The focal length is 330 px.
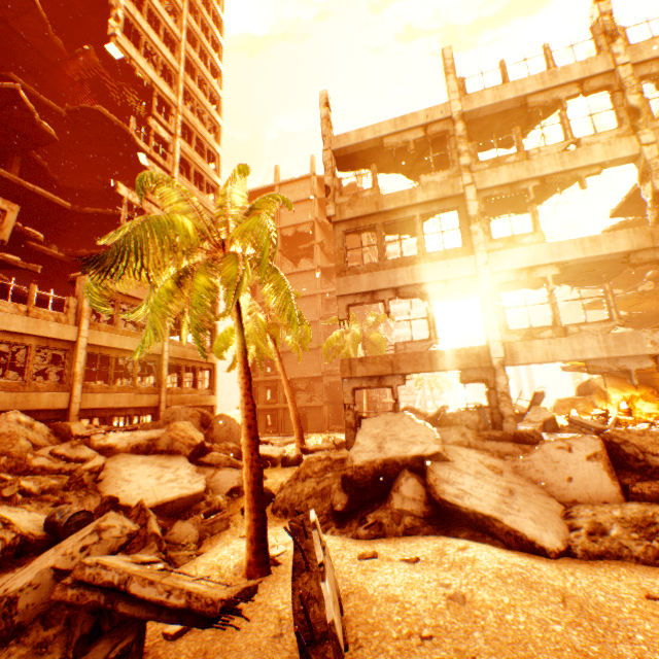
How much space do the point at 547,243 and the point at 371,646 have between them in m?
11.1

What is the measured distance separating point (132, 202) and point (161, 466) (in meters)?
15.7

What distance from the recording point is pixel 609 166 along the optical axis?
10.4 meters

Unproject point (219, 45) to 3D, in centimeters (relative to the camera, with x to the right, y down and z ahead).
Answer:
(-1024, -2649, 3077)

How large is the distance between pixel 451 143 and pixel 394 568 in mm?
13007

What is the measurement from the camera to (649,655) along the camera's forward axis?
11.0 ft

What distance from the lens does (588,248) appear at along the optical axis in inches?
389

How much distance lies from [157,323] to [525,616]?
805 cm

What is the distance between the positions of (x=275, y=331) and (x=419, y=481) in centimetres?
1527

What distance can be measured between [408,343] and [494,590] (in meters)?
7.51

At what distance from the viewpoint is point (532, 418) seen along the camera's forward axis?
45.6 feet

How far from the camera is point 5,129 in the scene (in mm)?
18219

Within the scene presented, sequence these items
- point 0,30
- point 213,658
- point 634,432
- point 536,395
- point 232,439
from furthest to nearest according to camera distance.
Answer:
point 0,30, point 232,439, point 536,395, point 634,432, point 213,658

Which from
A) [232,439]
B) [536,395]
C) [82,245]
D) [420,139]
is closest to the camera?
[420,139]

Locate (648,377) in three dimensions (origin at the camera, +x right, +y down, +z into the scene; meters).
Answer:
(18.45, 2.77, 19.08)

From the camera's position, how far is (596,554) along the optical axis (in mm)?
5121

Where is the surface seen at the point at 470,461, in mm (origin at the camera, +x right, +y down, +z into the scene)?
(3319, 3125, 7781)

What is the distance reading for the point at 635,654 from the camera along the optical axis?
3.36 metres

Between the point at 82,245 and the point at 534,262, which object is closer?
the point at 534,262

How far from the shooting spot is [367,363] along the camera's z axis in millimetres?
11273

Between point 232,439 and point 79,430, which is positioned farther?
point 232,439

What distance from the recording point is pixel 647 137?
9.91 meters
